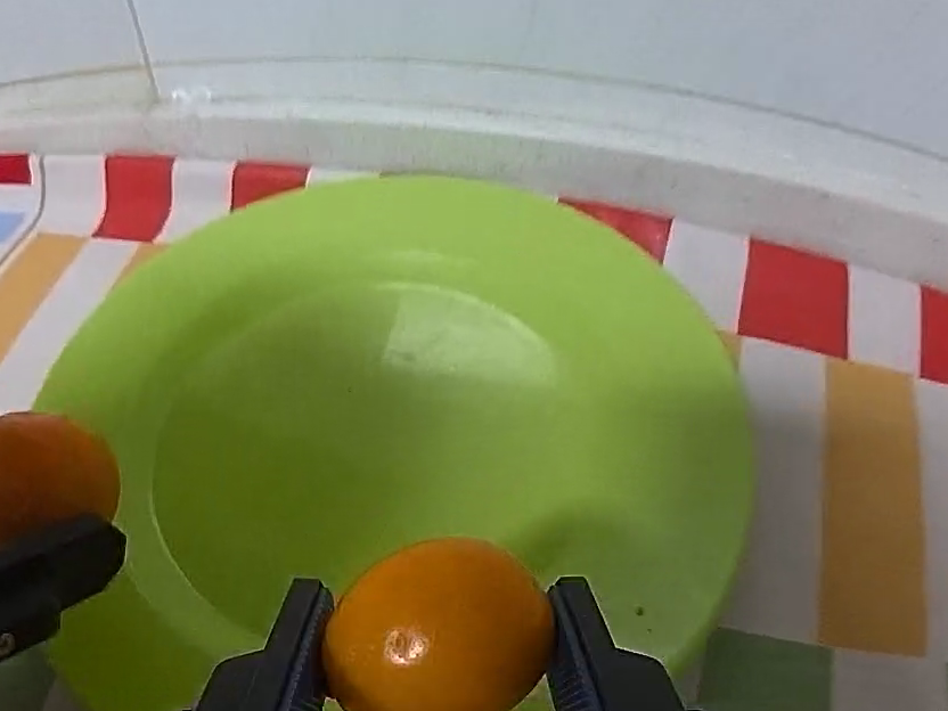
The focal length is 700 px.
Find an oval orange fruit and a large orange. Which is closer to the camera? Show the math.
Oval orange fruit: at (26, 472), depth: about 12.5 cm
Large orange: at (438, 642), depth: about 9.7 cm
Depths: 9.7 < 12.5
Answer: large orange
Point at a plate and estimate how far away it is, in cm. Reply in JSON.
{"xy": [343, 374], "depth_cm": 22.2}
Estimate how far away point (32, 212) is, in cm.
30.7
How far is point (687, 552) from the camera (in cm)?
16.7
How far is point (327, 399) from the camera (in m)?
0.217
